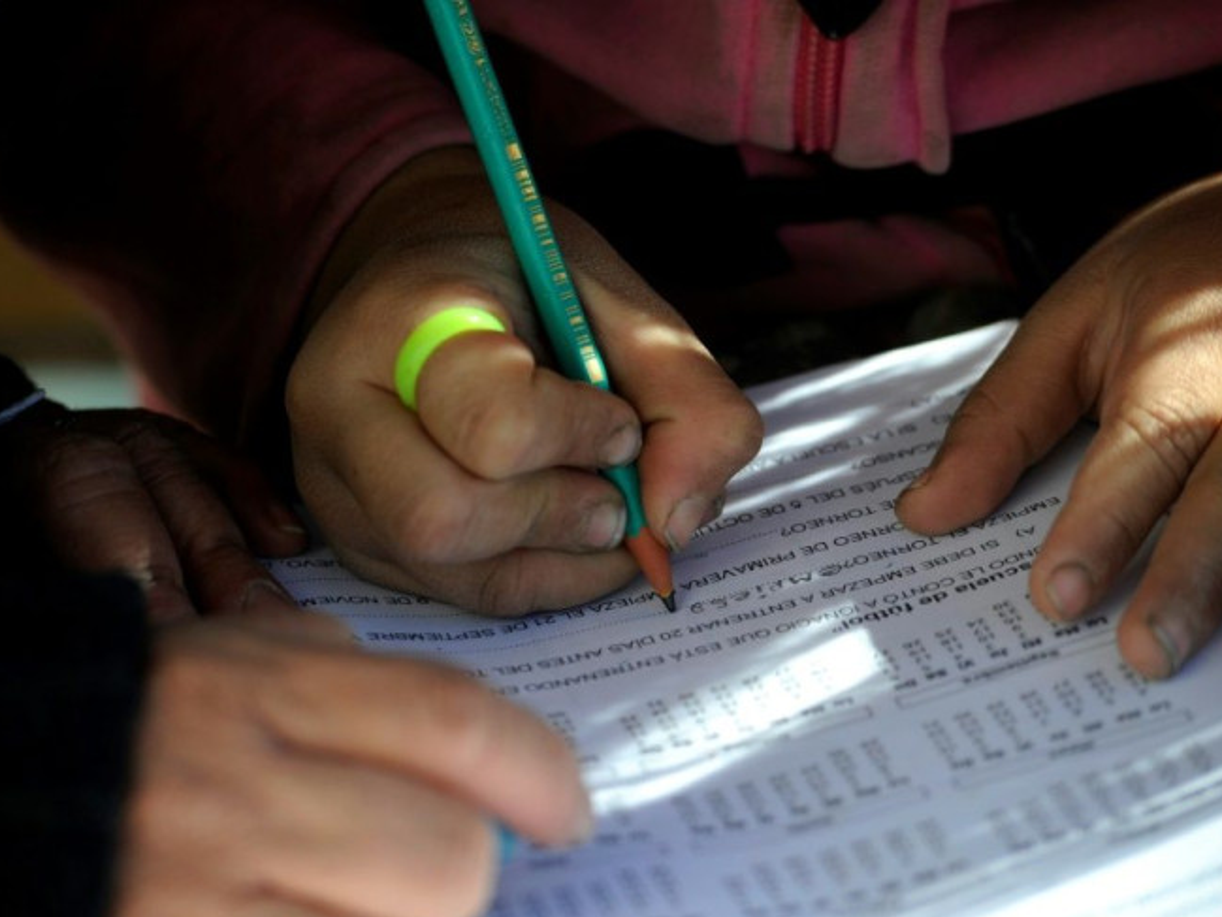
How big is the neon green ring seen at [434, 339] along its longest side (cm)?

1.9 cm.

